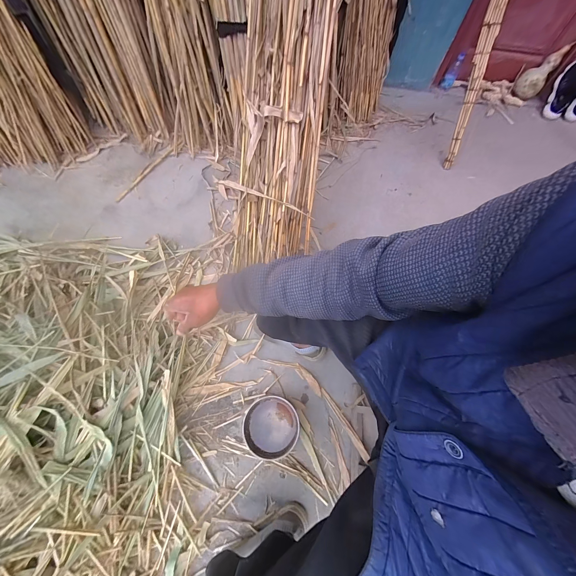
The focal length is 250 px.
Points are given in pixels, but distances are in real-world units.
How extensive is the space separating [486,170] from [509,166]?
11.9 centimetres

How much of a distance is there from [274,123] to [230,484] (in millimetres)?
993

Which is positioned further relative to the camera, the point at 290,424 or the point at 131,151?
the point at 131,151

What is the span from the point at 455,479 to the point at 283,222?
2.193ft

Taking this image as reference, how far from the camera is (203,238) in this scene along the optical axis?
1026 millimetres

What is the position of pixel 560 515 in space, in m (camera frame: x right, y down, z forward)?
(0.155, 0.129, 0.142)

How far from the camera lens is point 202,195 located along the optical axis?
1.121 metres

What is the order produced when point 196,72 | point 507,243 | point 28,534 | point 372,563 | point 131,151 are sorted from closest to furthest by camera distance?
point 507,243, point 372,563, point 28,534, point 196,72, point 131,151

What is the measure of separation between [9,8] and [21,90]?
0.238 m

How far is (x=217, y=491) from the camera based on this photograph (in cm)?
70.7

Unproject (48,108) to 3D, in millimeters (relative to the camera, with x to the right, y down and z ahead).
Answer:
(-1003, -752, 1042)

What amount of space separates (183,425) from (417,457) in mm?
734

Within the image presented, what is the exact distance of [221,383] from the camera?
0.831m

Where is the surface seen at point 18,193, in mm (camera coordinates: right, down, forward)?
(-1196, -417, 1106)

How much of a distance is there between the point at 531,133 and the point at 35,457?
2363 mm

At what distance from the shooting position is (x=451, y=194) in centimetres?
112.7

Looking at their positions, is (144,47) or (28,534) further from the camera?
(144,47)

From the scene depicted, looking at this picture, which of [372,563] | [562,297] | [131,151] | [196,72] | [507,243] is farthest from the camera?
[131,151]

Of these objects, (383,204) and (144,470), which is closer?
(144,470)

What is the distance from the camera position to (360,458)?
0.726m

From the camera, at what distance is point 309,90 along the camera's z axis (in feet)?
2.081

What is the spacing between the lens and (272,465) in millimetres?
732

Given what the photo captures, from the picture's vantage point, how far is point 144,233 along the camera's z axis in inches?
40.28
